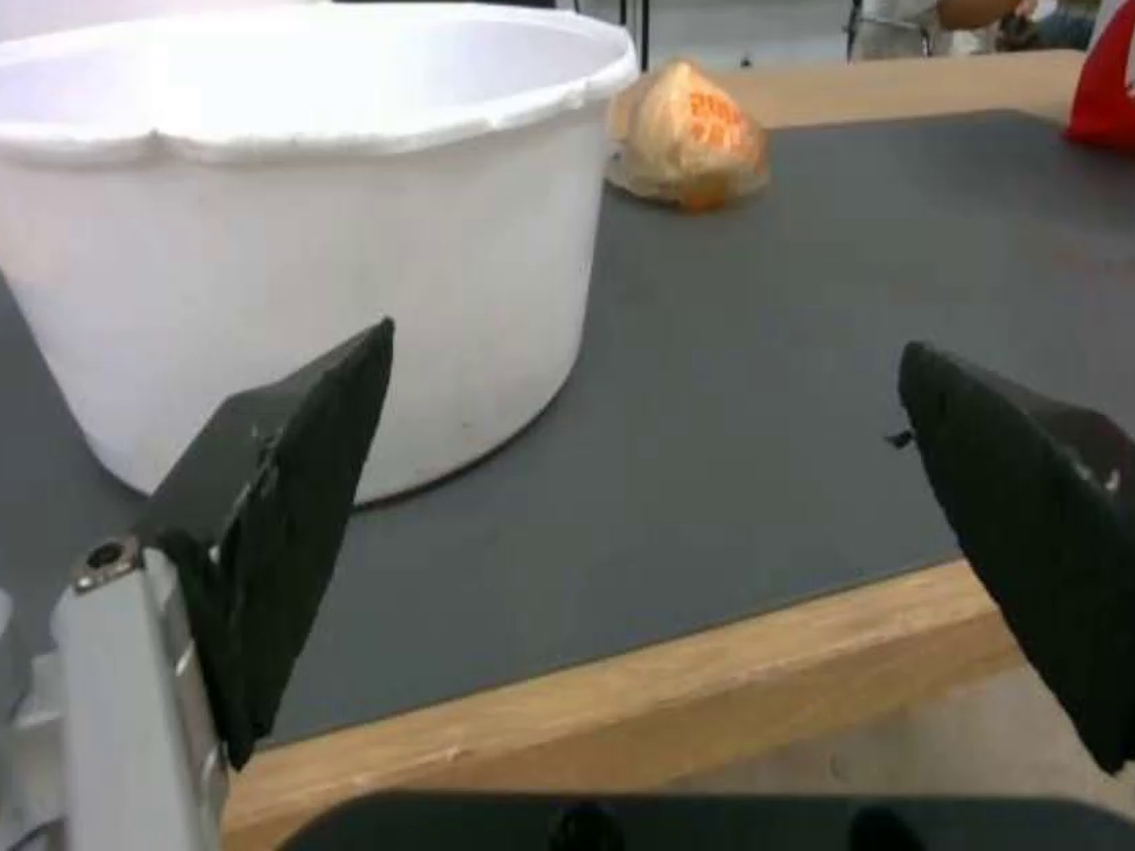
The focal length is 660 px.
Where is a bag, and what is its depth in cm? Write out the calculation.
Location: (696, 153)
Endpoints: (630, 118), (767, 164)
Apparent size = sqrt((767 - 630)^2 + (164 - 118)^2) = 145 px
Real size ≈ 8.6 cm
Distance = focal length * real size / apparent size = 660 * 8.6 / 145 = 39.1 cm
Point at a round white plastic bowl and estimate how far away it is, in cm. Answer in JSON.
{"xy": [209, 194], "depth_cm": 14.4}
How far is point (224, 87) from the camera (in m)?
0.295
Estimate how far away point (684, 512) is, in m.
0.207
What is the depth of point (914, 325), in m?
0.296
